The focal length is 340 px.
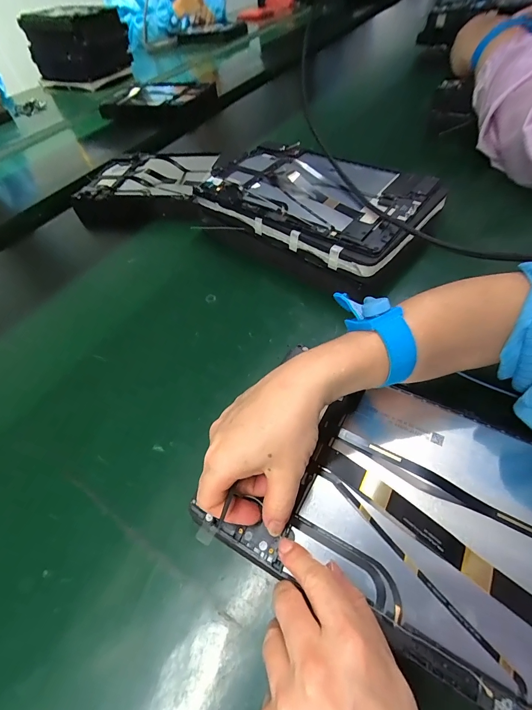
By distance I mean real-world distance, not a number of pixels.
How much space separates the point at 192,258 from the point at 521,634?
438 millimetres

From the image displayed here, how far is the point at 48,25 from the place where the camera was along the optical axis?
0.801m

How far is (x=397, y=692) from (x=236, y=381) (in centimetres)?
21.3

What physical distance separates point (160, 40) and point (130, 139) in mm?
588

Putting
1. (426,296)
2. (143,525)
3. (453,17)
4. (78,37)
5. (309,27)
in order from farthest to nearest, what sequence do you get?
1. (309,27)
2. (78,37)
3. (453,17)
4. (143,525)
5. (426,296)

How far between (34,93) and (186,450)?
1252 millimetres

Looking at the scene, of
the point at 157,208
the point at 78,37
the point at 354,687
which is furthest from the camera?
the point at 78,37

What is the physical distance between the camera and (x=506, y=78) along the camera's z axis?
459 millimetres

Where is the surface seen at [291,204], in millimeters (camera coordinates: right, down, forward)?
(28, -161, 362)

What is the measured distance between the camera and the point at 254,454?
0.176 meters

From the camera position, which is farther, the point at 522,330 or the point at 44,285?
the point at 44,285

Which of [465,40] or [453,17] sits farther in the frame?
[453,17]

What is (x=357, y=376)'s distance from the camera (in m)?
0.190

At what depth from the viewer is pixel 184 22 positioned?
45.30 inches

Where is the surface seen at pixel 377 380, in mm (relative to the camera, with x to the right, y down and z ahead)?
(66, 15, 200)

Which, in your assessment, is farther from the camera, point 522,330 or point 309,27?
point 309,27

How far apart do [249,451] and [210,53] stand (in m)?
1.422

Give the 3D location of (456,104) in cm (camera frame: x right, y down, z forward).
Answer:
(28.8, -37.9, 51.2)

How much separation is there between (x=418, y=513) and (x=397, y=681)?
81 millimetres

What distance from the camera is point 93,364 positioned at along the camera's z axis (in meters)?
0.331

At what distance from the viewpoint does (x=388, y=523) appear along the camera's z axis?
20.2 cm

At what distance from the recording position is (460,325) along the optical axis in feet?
0.665

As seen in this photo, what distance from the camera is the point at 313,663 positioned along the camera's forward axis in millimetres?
135
